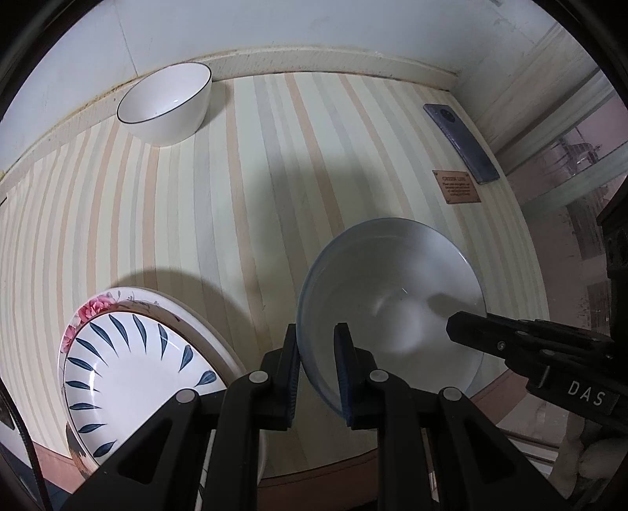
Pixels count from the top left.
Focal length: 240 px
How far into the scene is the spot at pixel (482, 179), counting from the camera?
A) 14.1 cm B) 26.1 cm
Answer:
B
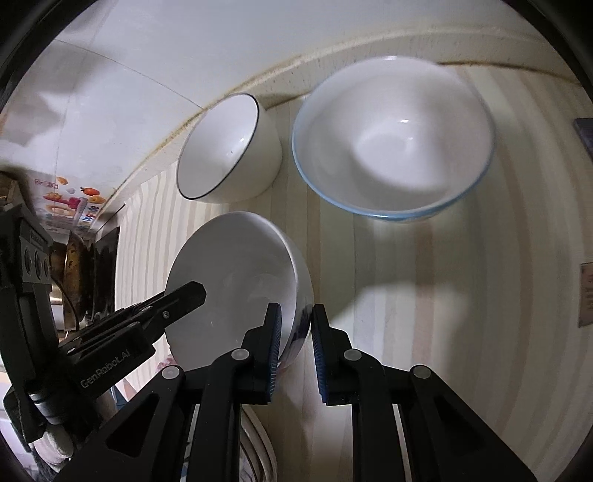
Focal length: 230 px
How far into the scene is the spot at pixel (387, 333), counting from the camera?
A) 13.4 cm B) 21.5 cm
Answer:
A
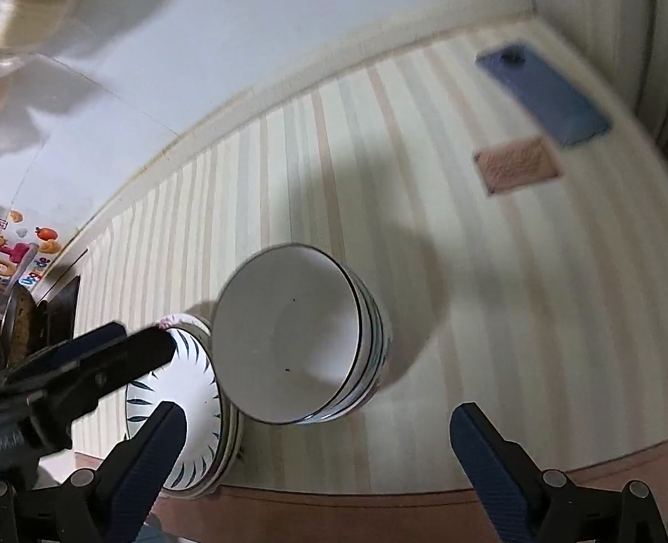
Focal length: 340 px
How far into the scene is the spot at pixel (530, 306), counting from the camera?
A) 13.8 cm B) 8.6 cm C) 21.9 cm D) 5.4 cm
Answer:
C
